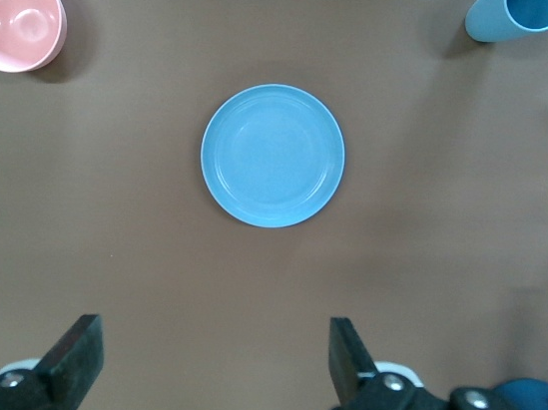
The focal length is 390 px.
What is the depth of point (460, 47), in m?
0.533
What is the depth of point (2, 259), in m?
0.585
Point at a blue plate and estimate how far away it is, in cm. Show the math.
Position in the image: (274, 155)
Opposite edges: (204, 179), (341, 133)
Apparent span = sqrt((341 - 204)**2 + (179 - 133)**2) = 145 px
Real span ~ 20.1 cm
Distance = focal length * real span / apparent span = 390 * 20.1 / 145 = 54.1 cm
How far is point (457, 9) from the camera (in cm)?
52.6
